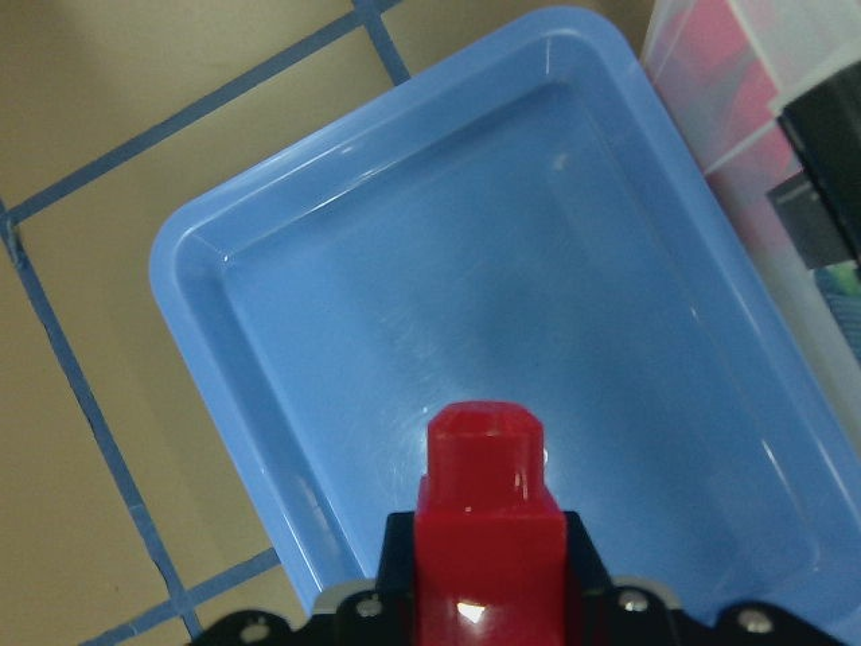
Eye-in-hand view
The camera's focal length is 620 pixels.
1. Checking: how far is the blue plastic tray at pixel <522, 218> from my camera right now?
32.7 centimetres
